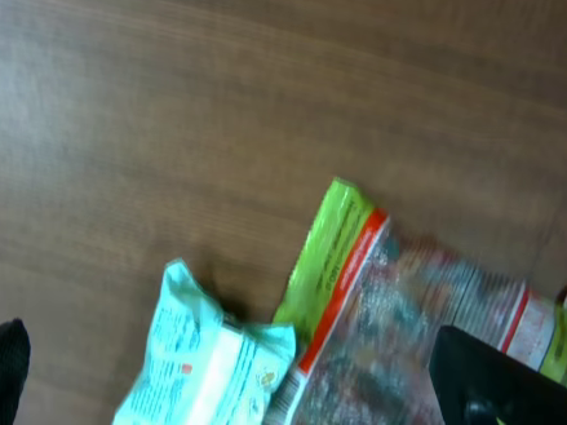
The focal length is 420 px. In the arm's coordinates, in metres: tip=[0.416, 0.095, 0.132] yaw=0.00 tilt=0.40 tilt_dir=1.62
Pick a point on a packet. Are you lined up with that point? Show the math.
Packet: at (217, 362)
Spot straight below the gripper: (236, 246)
Gap right in the image ≈ -0.009 m
Gap up in the image ≈ -0.052 m
Image right, in the arm's axes = (cos(yaw), sin(yaw)) = (cos(0.00), sin(0.00)) = (1.000, 0.000)
Image up, in the arm's axes = (-sin(yaw), cos(yaw)) = (0.000, 1.000)
Move = gap right × image right + gap up × image up = -0.009 × (1.000, 0.000) + (-0.052) × (0.000, 1.000) = (-0.009, -0.052) m
Goal = tip + move = (0.416, 0.095) + (-0.009, -0.052) = (0.407, 0.043) m
Distance to move = √((-0.009)² + (-0.052)²) = 0.053 m
Lined up (within 0.02 m)? 0.053 ≥ 0.02, so no
